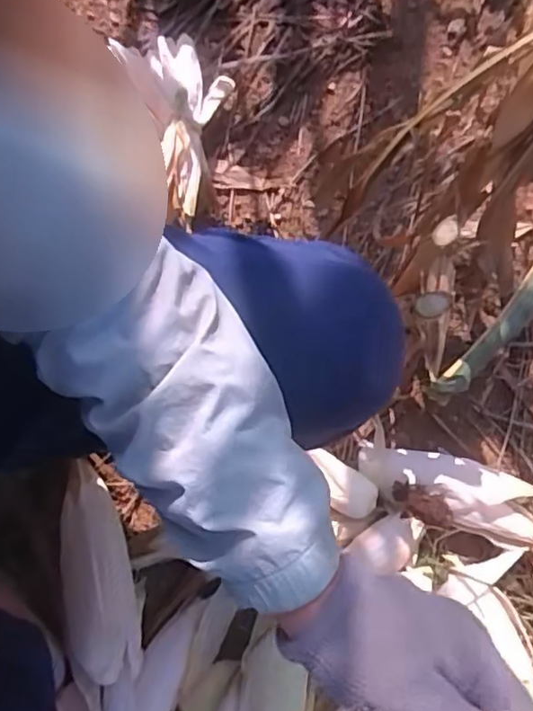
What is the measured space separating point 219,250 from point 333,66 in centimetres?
60.2

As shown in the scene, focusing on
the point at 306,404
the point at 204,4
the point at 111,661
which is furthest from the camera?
the point at 204,4

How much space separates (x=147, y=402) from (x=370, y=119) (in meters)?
0.706

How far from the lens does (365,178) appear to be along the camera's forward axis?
0.580 metres

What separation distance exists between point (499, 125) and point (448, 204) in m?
0.110

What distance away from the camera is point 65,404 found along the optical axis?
386 mm

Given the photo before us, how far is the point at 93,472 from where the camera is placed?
663 millimetres

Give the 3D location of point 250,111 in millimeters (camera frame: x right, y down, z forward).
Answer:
(-22, -335, 832)

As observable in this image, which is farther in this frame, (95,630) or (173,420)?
(95,630)

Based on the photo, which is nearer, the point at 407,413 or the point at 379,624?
the point at 379,624

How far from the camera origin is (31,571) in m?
0.651

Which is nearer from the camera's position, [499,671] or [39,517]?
[499,671]

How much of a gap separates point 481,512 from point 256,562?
0.491 metres

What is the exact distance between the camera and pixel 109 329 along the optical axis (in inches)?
10.56

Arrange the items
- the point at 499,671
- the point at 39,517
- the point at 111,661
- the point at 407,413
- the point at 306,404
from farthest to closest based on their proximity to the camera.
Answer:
1. the point at 407,413
2. the point at 39,517
3. the point at 111,661
4. the point at 306,404
5. the point at 499,671

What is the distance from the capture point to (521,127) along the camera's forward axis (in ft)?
1.673

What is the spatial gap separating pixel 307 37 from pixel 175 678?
816 millimetres

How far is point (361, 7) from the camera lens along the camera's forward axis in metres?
0.840

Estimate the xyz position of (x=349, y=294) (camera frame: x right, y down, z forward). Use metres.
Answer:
(0.045, -0.033, 0.330)

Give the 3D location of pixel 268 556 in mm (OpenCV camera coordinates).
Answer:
(1, 87, 261)

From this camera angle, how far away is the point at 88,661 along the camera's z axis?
1.893ft

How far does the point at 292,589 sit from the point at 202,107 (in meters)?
0.639

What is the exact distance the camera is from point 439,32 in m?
0.914
